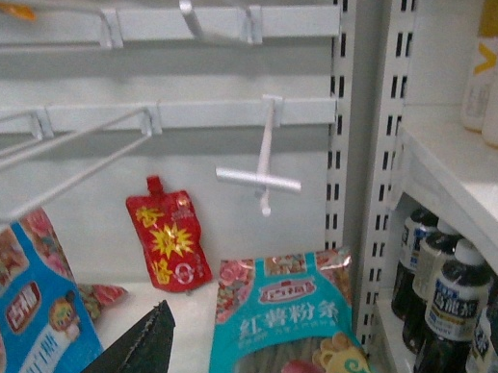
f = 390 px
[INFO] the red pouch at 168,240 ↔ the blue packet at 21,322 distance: 26.2cm.
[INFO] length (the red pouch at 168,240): 17.4cm.
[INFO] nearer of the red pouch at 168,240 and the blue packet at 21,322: The blue packet.
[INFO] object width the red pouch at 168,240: 8.8cm.
